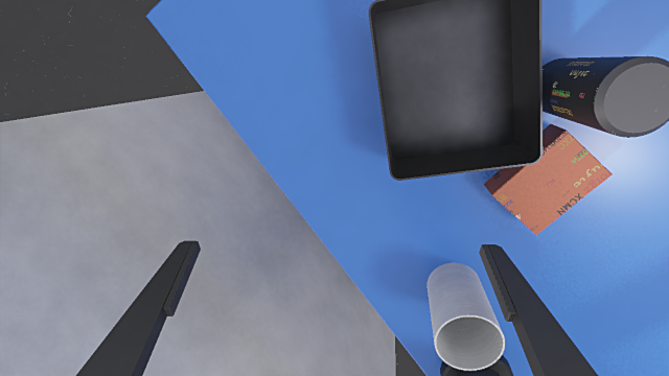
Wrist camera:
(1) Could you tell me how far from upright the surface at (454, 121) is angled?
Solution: 90 degrees
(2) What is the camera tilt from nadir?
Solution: 20 degrees
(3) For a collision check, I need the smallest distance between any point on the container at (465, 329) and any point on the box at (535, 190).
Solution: 3.2 in
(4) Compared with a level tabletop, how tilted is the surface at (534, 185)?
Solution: 0 degrees
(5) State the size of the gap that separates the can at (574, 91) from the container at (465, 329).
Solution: 7.5 in
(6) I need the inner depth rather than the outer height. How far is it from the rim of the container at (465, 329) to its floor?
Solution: 3.8 in
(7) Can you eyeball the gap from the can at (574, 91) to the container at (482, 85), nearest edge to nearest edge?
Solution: 0.5 in
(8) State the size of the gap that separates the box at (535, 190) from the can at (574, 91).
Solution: 0.4 in
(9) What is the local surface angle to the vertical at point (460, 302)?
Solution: 1 degree
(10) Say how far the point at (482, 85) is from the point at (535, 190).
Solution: 4.7 in
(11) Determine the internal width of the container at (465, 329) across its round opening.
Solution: 2.4 in
